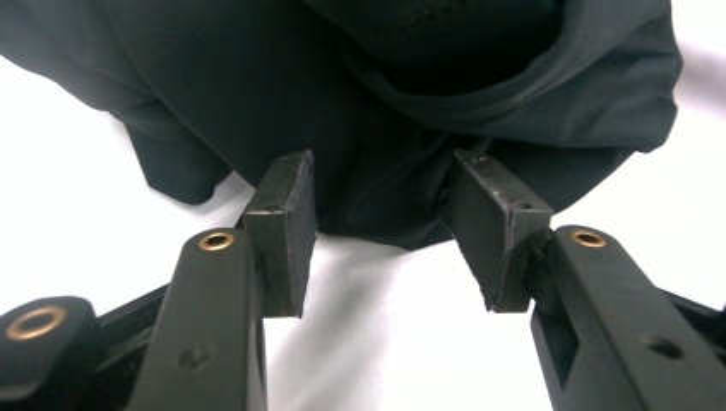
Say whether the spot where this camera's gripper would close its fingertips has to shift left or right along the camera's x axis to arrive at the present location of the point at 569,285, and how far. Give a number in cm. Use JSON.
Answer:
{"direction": "right", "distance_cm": 3.3}

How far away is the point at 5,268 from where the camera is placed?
10.8cm

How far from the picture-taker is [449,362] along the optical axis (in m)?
0.119

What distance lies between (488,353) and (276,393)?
0.069 m

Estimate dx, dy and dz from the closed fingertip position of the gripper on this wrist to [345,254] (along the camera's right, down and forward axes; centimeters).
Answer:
(-1.1, 2.1, 2.2)

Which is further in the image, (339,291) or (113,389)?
(339,291)

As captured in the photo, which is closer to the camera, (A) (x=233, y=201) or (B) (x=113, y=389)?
(B) (x=113, y=389)

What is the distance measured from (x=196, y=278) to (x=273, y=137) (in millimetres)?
46

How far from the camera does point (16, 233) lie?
0.113 m

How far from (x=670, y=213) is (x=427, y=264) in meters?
0.120

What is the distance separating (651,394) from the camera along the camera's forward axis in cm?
4.6

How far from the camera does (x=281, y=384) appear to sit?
0.108m

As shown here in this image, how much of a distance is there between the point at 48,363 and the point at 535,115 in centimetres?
11.1

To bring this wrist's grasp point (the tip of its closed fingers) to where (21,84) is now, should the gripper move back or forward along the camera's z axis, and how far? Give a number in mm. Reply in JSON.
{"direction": "forward", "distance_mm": 30}

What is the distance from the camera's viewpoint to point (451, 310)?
12.7 cm

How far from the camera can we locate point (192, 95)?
0.283 ft

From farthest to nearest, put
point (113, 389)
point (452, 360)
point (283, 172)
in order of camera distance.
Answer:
point (452, 360) > point (283, 172) > point (113, 389)

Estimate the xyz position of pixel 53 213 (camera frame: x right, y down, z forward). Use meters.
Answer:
(-0.099, 0.002, 0.118)

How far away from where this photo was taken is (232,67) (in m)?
0.085

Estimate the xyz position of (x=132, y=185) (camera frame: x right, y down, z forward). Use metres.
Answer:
(-0.079, -0.007, 0.127)

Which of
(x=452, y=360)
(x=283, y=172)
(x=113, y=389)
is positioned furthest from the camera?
(x=452, y=360)

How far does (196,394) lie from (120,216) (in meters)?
0.099

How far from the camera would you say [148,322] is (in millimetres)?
69

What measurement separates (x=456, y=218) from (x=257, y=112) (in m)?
0.060

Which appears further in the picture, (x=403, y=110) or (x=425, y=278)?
(x=425, y=278)

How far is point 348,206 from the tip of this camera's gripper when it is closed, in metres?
0.012

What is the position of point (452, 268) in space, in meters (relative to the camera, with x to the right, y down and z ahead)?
(0.032, 0.022, 0.134)
